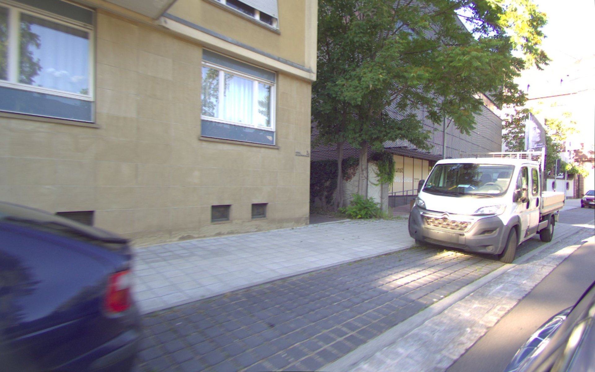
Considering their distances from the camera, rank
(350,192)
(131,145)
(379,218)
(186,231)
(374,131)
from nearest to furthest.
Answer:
(131,145) → (186,231) → (374,131) → (379,218) → (350,192)

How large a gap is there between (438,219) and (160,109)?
20.8 feet

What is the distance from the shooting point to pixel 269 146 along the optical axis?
8701 millimetres

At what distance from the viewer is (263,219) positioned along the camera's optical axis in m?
8.61

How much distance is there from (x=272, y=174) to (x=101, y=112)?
4355 millimetres

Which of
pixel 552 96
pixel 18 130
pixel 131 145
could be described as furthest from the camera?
pixel 552 96

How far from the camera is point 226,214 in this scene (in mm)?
7977

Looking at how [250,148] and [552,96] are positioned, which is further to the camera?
[552,96]

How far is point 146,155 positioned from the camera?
6457mm

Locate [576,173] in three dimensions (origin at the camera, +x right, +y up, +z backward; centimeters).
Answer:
(3623, 110, -3940)

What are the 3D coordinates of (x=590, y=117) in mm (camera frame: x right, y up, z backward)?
(41647, 8731, -43131)

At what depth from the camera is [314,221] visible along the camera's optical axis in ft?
35.5

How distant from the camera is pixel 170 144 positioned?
677cm

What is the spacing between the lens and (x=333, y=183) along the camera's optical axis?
44.5 feet

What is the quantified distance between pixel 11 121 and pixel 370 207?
10.2 metres

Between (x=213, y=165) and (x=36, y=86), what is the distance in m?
3.55

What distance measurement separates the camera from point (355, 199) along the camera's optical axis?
11955mm

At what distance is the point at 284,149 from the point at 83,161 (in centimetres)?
500

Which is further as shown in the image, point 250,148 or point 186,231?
point 250,148

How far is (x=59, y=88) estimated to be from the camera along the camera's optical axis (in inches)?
226

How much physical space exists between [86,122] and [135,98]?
1043mm

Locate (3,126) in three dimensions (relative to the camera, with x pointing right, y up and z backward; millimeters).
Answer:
(-4659, 870, -4949)

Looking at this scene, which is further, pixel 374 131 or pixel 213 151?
pixel 374 131
